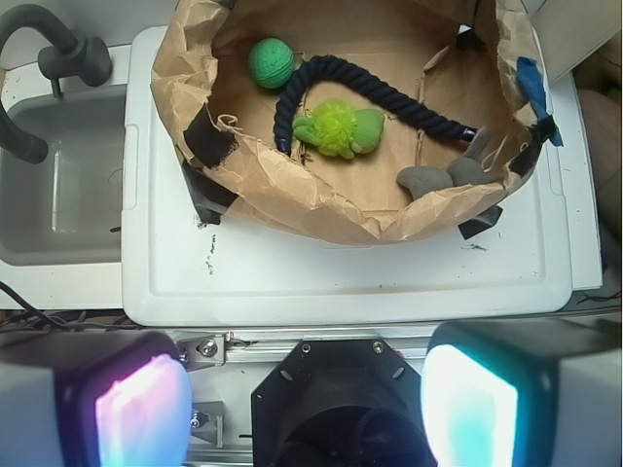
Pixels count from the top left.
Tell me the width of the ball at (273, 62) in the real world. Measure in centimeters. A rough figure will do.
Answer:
4 cm
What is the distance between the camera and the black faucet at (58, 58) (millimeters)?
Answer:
290 mm
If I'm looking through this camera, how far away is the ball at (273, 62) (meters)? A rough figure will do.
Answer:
0.26 m
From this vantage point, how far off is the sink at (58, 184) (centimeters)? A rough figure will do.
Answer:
37 cm
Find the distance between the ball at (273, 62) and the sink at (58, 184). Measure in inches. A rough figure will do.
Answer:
12 in
